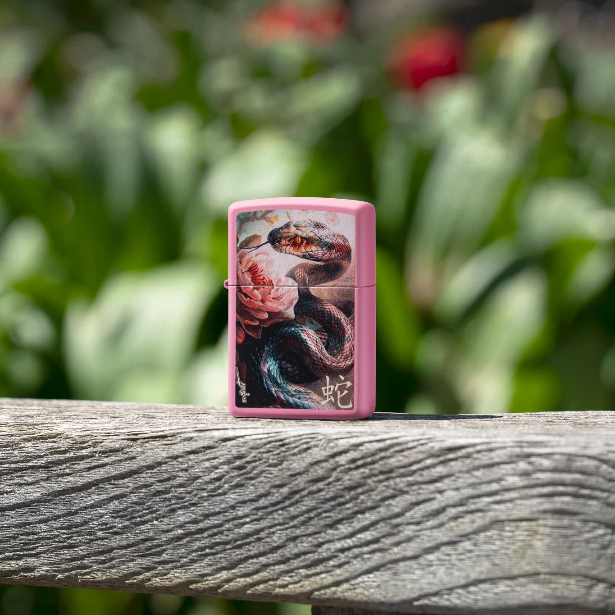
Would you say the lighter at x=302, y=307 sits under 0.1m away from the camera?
no

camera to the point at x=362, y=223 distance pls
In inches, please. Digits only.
11.8

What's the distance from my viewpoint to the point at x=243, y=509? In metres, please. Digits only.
0.261

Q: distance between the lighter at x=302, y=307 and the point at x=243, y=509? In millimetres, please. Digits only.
61

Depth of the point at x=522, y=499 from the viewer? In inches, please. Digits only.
9.7

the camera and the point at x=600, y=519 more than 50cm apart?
no

